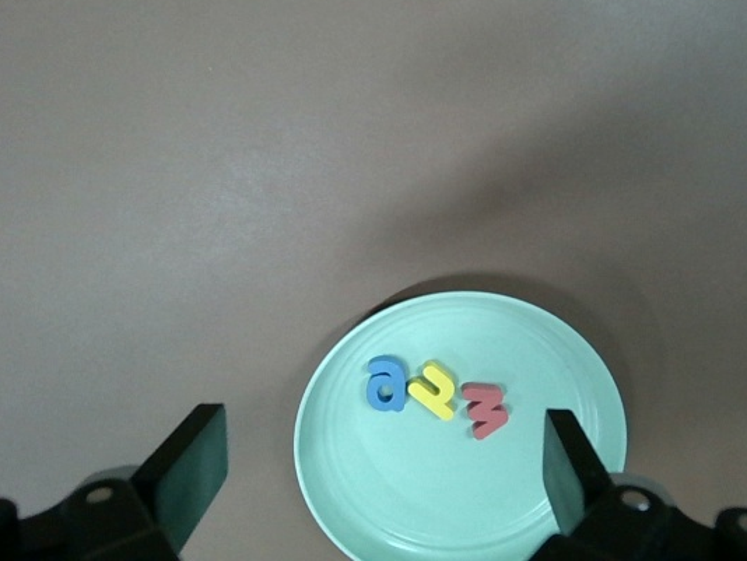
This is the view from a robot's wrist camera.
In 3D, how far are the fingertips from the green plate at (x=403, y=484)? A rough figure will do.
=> 21 centimeters
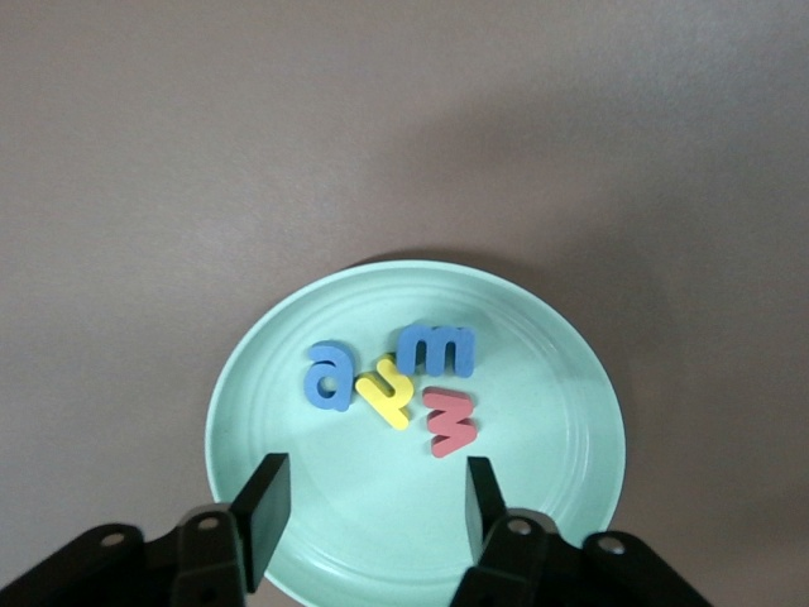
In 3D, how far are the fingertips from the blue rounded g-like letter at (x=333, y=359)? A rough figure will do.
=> 9 centimeters
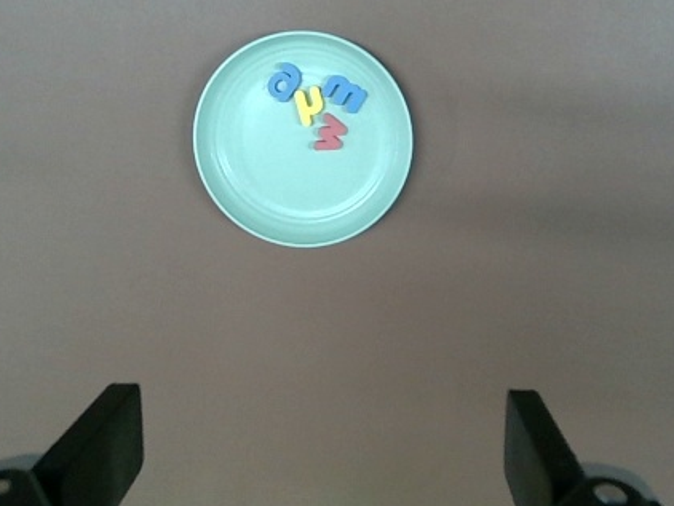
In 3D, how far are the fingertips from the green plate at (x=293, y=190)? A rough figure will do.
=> 44 centimeters
